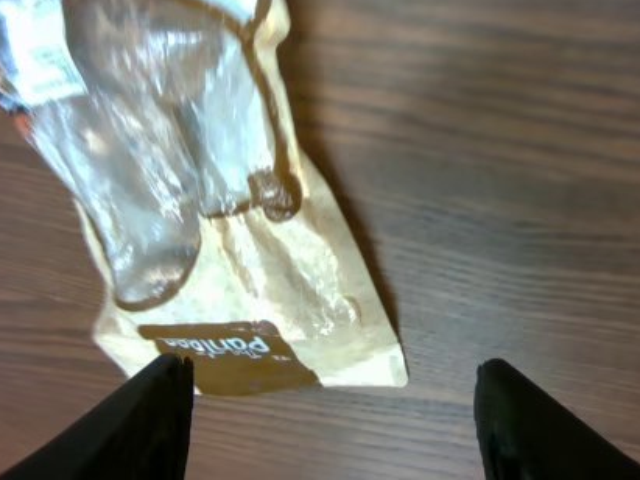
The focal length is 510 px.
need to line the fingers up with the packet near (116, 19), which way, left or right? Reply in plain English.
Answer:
In the photo, the packet near (116, 19) is found to the left of the gripper.
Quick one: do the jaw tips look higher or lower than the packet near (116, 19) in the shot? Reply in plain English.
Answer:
In the shot, the jaw tips appear lower than the packet near (116, 19).
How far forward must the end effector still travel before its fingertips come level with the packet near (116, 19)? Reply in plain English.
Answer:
Along where the gripper points, the separation between its tips and the packet near (116, 19) is 10.0 centimetres.
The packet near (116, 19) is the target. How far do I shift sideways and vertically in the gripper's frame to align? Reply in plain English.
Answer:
Aligning the claw with the packet near (116, 19) in the gripper frame takes 7.4 centimetres left and 5.6 centimetres up.
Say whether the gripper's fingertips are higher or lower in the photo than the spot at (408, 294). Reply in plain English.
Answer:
In the photo, the gripper's fingertips appear lower than the spot at (408, 294).
